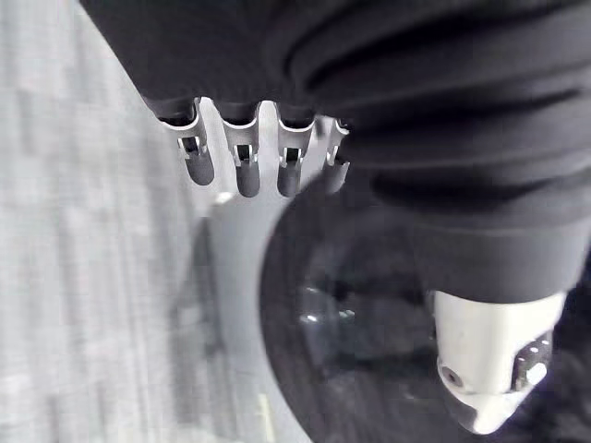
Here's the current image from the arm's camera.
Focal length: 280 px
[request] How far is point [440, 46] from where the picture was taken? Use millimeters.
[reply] 43
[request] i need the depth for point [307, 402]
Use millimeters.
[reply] 447
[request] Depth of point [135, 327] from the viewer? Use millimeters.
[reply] 557
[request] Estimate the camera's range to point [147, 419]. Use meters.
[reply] 0.534
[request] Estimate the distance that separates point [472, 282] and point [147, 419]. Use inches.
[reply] 26.3
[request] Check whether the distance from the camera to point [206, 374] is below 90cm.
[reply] Yes
